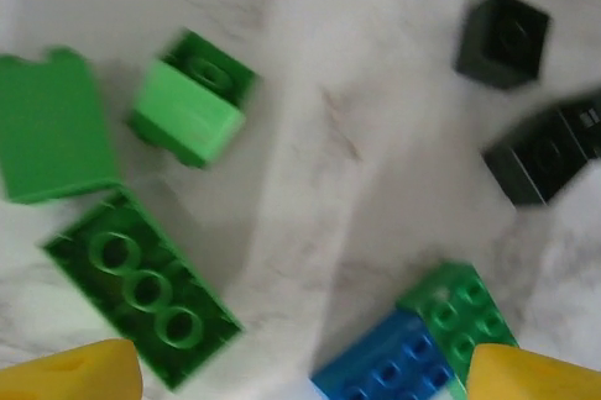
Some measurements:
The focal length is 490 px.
- If the gripper wants to line up with the green lego located at (187,114), which way should it move laterally?
A. right B. left
- B
- The blue lego brick located at (380,382) remains still. In the picture, must the green lego located at (187,114) travel down or up to get to it?
A. down B. up
- A
- Is the green brick located at (42,110) over to the right of my hand?
A. No B. Yes
- A
- In the picture, does the blue lego brick located at (380,382) sit to the left or to the right of the jaws of the gripper?
A. left B. right
- B
- which way does the green brick located at (42,110) move in the image to get to the blue lego brick located at (380,382), up or down?
A. down B. up
- A
